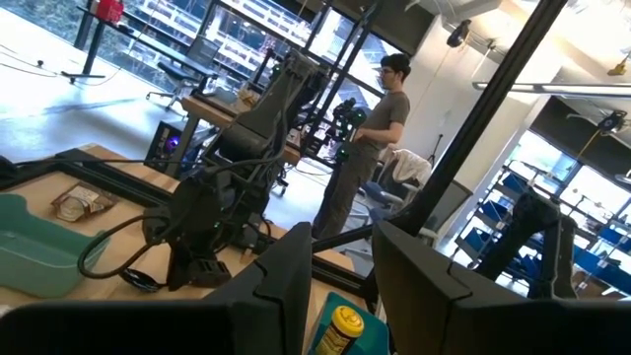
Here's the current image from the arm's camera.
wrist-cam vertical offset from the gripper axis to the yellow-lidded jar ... Down 30 cm.
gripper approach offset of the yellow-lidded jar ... 26 cm.
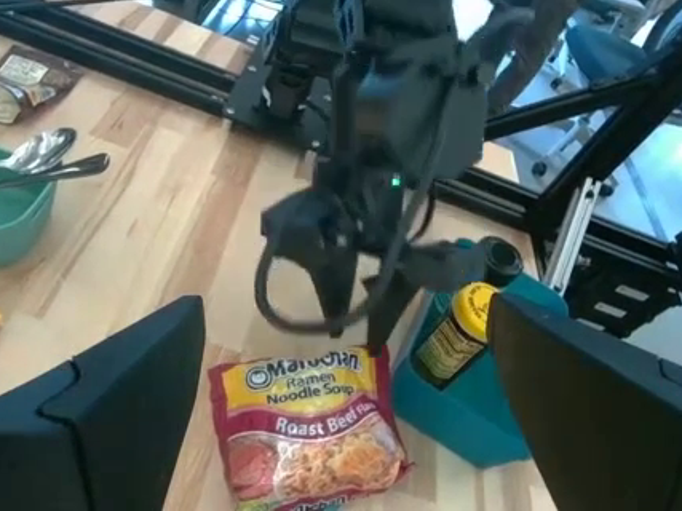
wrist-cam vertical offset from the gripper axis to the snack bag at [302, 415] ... Down 19 cm.
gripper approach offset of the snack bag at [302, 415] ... 20 cm.
